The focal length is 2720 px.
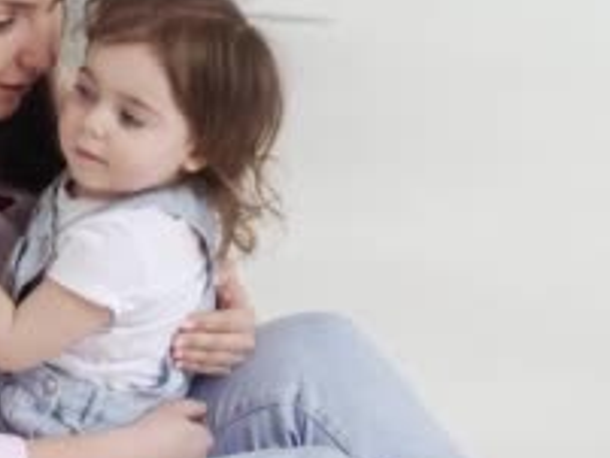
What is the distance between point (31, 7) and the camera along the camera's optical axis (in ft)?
7.76

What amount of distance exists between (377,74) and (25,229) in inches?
107

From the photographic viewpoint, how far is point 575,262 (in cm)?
402

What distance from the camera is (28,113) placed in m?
2.49

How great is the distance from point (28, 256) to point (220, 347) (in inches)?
7.8

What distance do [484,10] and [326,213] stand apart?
52.8 inches

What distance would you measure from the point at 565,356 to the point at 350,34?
195 centimetres

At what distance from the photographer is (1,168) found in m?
2.52

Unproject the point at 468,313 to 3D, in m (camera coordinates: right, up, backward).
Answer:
(0.23, -0.12, -3.74)

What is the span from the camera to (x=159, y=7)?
2340mm

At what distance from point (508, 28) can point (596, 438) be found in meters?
2.21

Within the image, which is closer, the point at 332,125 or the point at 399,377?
the point at 399,377

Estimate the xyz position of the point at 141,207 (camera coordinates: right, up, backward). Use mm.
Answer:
(-141, 18, -2342)

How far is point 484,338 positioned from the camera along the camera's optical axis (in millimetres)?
3627

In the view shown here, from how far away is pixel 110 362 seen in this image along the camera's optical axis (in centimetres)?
239

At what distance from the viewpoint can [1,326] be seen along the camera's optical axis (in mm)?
2275

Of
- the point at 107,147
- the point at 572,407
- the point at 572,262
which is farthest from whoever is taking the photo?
the point at 572,262

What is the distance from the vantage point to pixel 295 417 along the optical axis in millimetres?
2464

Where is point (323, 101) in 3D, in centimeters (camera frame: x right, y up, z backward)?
(3, 23, -489)

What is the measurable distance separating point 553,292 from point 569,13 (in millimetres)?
1628

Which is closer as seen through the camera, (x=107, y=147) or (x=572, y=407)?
(x=107, y=147)

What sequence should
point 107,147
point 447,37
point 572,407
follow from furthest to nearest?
point 447,37, point 572,407, point 107,147
